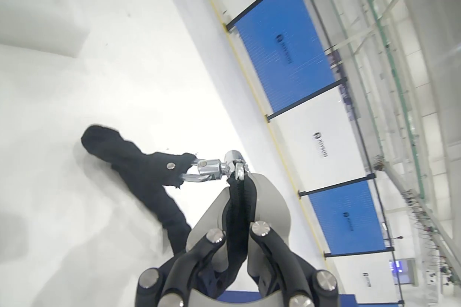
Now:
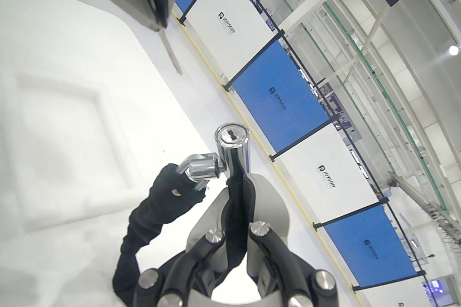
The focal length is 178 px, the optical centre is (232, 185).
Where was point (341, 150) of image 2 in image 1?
[341, 119]
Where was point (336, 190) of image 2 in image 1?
[327, 160]
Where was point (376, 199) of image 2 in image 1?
[364, 174]
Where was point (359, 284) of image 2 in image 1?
[330, 251]
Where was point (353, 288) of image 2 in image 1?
[325, 255]
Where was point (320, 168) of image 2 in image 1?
[316, 135]
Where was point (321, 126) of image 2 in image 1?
[326, 88]
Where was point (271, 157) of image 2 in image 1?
[268, 117]
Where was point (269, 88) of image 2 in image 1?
[277, 35]
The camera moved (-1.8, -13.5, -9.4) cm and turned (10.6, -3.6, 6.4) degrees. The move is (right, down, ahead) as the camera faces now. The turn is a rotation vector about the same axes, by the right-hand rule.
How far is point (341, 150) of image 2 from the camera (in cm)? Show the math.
In image 1: (341, 119)
Lens distortion: small
Without the rotation = (341, 119) rotated by (-10.6, 3.6, -6.4) degrees = (344, 141)
Disparity in y = 141 − 150 = -9 px, too small to triangulate
Depth ≈ 269.1 cm
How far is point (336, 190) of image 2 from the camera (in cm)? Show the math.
In image 1: (327, 160)
Lens distortion: small
Without the rotation = (327, 160) rotated by (-10.6, 3.6, -6.4) degrees = (339, 181)
Disparity in y = 181 − 190 = -9 px, too small to triangulate
Depth ≈ 284.6 cm
